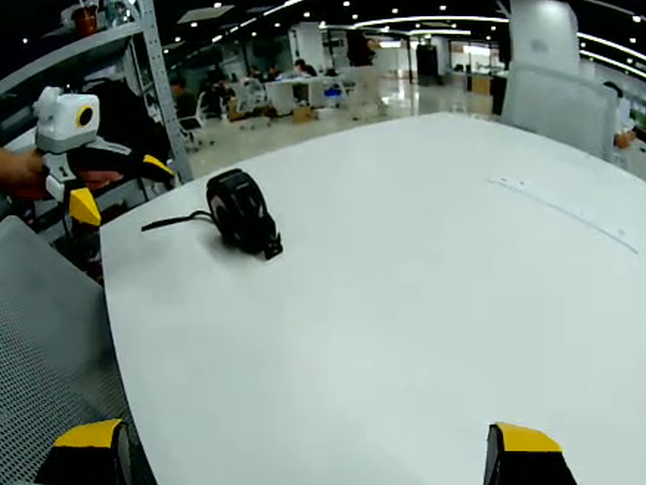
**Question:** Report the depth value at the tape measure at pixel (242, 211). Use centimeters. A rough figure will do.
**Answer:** ~33 cm

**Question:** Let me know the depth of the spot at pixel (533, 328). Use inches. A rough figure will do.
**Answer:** ~8 in

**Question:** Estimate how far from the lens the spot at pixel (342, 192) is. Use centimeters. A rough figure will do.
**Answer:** ~46 cm

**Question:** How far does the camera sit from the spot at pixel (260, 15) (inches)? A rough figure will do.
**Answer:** ~185 in

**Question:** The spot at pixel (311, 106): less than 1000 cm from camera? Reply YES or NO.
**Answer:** YES

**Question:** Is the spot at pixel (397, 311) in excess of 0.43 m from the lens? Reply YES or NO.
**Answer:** NO

